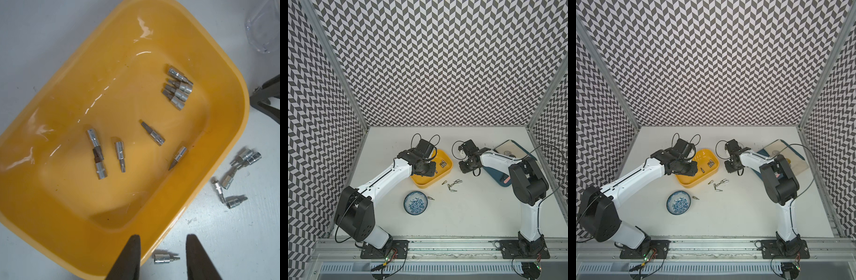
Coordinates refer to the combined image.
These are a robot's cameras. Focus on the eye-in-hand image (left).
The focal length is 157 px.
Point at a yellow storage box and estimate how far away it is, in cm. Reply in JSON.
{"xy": [68, 194], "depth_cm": 19.8}
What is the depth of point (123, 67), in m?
0.209
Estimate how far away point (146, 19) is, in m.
0.174
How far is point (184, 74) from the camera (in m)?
0.218
